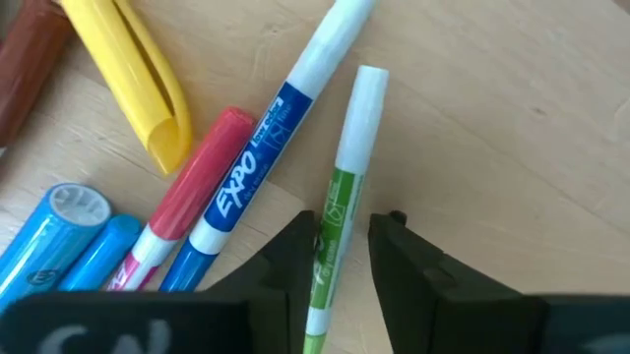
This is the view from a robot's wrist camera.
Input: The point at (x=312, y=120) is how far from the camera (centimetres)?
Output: 10.1 centimetres.
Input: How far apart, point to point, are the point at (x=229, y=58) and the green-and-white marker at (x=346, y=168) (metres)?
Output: 0.049 metres.
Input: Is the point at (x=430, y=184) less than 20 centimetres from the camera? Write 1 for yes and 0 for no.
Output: 1
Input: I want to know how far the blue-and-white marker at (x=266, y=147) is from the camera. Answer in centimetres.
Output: 9.4 centimetres.
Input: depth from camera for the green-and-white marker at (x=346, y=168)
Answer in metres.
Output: 0.099 metres.
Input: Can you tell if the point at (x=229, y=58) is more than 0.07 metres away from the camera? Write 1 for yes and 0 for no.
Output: 1
